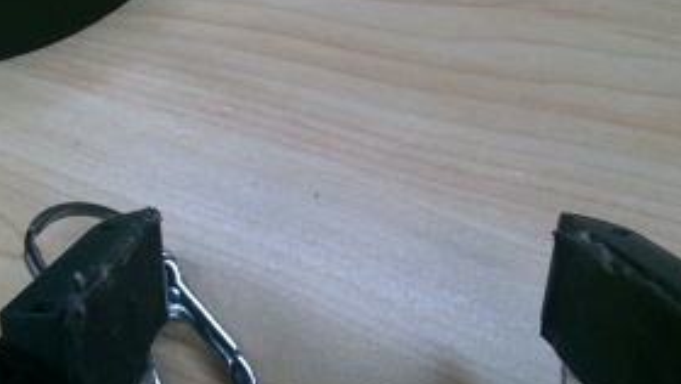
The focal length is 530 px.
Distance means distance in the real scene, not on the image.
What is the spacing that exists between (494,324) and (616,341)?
5.0 cm

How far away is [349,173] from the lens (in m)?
0.144

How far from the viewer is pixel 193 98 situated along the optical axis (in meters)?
0.152

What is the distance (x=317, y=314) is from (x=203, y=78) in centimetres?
7.9

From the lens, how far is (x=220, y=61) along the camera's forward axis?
16.0 centimetres

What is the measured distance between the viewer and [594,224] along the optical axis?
9.1 centimetres

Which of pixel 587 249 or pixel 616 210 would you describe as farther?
pixel 616 210

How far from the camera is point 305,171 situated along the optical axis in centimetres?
14.3

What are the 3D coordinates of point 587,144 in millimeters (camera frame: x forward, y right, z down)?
(158, 71, -14)

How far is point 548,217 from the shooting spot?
14.4 centimetres

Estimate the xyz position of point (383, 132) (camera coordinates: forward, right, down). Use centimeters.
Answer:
(15.2, 1.2, -1.7)

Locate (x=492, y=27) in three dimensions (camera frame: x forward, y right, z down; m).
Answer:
(0.180, 0.050, -0.054)

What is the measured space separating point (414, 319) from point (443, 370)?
0.013 meters

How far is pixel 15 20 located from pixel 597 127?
16.9 cm

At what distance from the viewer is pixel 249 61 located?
0.529 feet

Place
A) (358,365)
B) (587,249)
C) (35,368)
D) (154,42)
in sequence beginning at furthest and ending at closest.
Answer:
(154,42) > (358,365) > (587,249) > (35,368)

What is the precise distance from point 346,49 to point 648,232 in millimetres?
100

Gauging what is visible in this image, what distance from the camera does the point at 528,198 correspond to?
0.479 ft

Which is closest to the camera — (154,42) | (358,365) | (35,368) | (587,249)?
(35,368)

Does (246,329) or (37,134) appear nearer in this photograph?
(246,329)

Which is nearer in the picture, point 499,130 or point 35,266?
point 35,266

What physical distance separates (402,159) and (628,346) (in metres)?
0.083

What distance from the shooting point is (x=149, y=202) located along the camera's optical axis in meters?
0.133
